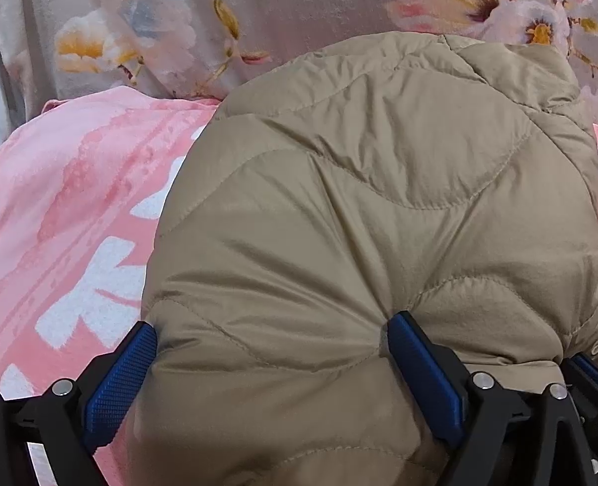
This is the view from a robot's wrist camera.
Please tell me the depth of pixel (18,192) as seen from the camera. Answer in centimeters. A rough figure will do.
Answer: 27 cm
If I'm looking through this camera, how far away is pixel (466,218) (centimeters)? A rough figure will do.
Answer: 10 cm
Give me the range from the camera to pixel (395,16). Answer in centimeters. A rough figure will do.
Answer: 30 cm
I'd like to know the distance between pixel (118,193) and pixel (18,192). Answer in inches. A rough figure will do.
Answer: 7 in
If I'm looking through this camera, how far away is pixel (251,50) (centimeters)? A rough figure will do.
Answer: 38 cm
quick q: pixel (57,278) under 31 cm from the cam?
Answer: yes
